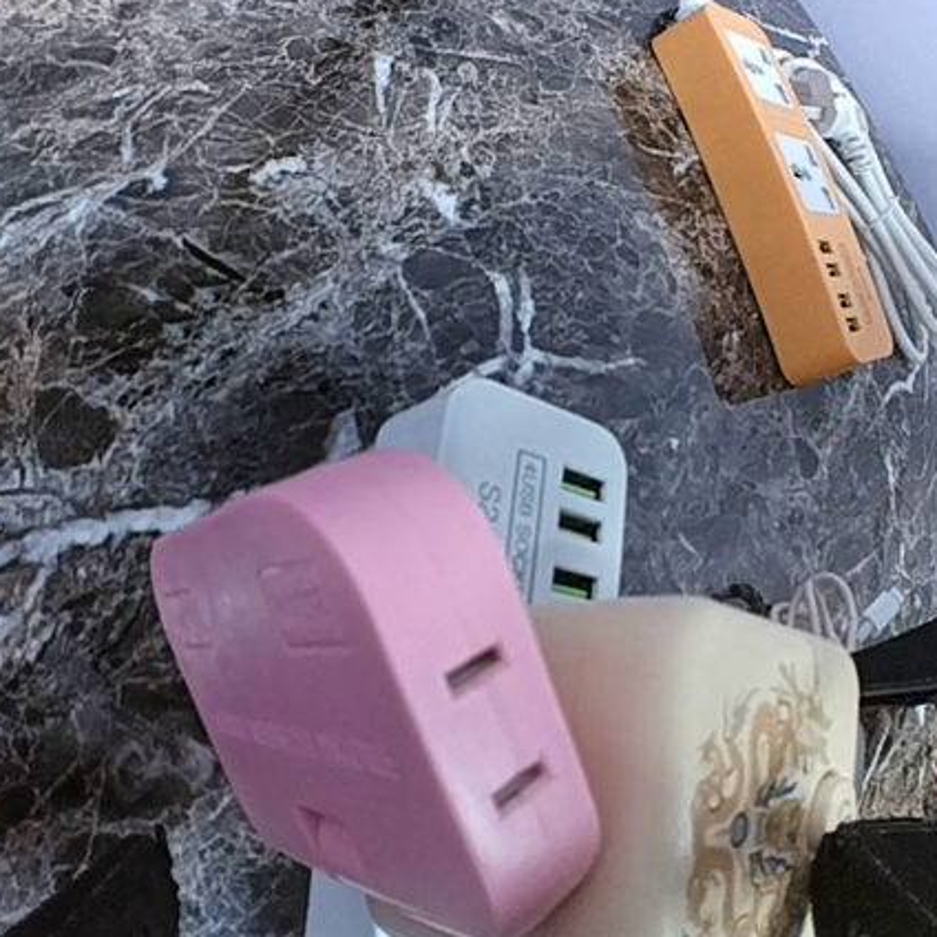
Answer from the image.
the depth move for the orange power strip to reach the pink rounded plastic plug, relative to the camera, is closer
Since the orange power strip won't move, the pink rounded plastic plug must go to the right in the image to meet it.
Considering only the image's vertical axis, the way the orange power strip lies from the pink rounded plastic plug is up.
